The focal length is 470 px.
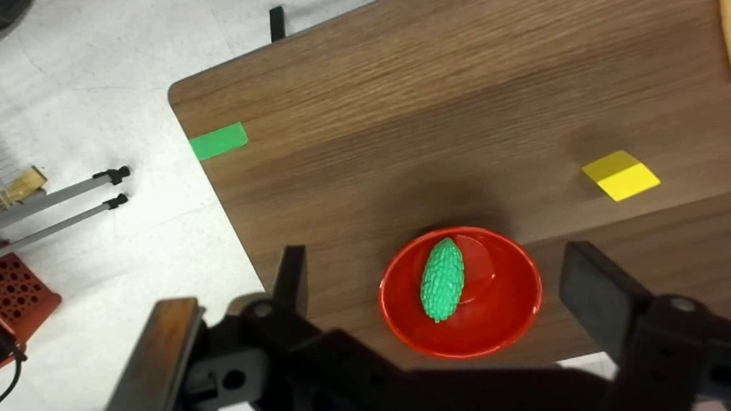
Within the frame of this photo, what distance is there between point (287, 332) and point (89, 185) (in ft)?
4.047

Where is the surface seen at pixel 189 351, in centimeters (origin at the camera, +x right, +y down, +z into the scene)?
(-3.7, 3.0, 9.7)

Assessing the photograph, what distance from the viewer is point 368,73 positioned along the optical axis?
17.49 inches

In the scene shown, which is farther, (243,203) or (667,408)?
(243,203)

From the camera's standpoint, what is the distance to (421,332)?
52.2cm

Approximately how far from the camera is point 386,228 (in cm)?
51.0

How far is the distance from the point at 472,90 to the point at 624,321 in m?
0.348

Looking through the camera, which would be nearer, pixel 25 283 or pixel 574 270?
pixel 574 270

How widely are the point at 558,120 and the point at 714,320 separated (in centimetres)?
37.0

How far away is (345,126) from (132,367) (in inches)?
15.41

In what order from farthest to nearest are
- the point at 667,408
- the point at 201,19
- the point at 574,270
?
the point at 201,19, the point at 574,270, the point at 667,408

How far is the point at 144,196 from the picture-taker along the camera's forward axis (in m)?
1.274

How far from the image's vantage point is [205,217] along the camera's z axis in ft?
4.235

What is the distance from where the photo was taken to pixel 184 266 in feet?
4.467

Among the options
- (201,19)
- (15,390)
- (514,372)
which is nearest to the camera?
(514,372)

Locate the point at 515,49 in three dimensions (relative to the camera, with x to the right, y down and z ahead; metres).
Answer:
(0.135, -0.140, 0.430)

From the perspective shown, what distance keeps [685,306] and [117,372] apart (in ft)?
5.865

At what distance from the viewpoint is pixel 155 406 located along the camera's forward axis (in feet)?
0.268

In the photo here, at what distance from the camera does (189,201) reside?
4.174 ft

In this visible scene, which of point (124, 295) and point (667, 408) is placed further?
point (124, 295)

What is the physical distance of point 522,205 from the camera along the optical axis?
49.1cm

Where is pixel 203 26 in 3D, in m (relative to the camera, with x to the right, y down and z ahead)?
(-0.375, -0.415, 1.085)

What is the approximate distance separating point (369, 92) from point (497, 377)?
38.6cm
